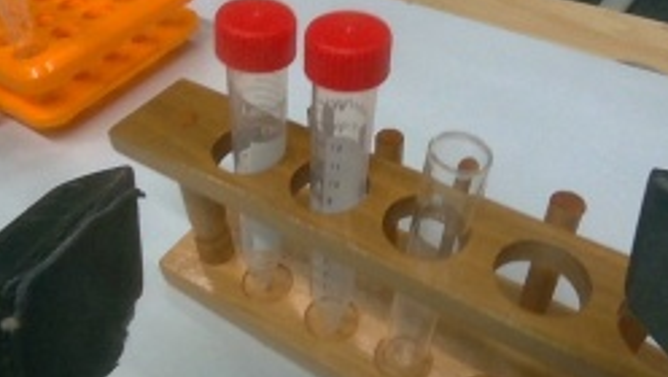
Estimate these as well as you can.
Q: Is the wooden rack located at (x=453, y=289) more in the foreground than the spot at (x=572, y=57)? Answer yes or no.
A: Yes
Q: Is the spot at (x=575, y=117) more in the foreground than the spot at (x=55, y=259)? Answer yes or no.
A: No
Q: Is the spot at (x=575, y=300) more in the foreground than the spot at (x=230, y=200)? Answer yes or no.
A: No
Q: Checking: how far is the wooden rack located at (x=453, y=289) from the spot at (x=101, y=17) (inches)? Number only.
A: 10.8
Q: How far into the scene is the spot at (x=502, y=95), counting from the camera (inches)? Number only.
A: 13.0
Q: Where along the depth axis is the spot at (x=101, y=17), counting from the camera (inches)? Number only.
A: 12.8
